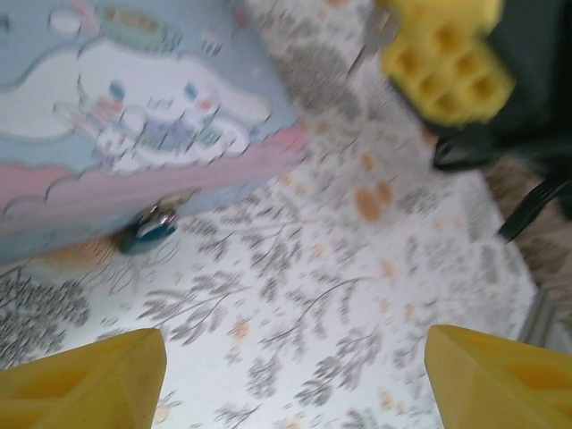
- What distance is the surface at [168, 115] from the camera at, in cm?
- 15.5 centimeters
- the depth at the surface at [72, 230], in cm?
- 15.1 centimeters
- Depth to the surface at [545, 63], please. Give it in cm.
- 11.9 centimeters
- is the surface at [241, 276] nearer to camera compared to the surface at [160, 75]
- no
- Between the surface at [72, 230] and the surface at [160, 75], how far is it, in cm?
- 7.9 centimeters
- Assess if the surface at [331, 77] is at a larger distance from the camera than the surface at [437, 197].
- no
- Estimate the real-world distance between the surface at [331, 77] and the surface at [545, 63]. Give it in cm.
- 30.1 centimeters
